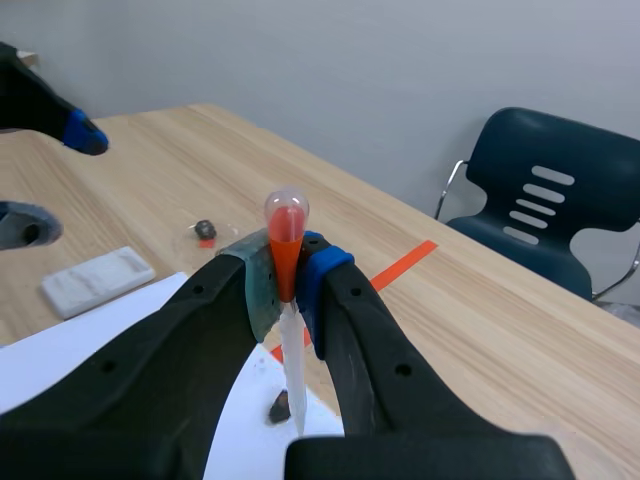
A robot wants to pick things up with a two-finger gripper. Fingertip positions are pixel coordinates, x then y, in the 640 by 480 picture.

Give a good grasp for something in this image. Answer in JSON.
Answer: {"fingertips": [[186, 235], [222, 234]]}

